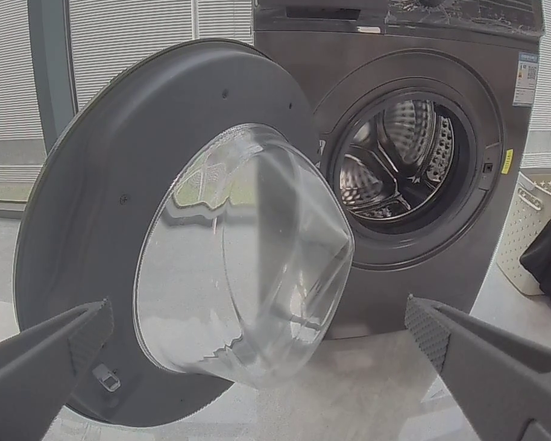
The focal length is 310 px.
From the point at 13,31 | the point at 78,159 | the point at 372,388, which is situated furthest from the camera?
the point at 13,31

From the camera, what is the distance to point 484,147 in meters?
0.579

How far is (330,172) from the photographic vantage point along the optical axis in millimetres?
567

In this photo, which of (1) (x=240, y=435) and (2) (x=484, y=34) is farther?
(1) (x=240, y=435)

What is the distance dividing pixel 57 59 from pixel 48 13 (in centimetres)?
17.4

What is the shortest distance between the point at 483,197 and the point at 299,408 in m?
0.606

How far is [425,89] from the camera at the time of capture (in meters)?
0.502

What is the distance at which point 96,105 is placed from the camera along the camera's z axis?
0.182 meters

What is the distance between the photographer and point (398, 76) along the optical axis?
19.20 inches

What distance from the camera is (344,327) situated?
0.782 m

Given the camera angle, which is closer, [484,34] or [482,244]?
[484,34]

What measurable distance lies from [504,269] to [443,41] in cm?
88.6

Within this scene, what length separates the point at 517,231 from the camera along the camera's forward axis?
905 mm

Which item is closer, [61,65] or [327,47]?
[327,47]

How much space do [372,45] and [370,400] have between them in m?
0.725

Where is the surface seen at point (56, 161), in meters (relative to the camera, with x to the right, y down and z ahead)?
(-0.142, -0.032, 0.174)

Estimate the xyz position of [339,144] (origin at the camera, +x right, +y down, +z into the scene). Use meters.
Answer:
(0.115, -0.132, 0.541)

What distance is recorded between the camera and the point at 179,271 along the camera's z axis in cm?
25.2

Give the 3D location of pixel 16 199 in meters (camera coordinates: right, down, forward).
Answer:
(-1.213, -0.041, 1.208)

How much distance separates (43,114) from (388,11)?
1.146m

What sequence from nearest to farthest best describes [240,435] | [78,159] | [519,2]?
[78,159], [519,2], [240,435]

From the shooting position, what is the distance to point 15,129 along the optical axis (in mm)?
1046

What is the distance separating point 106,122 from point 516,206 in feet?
3.787
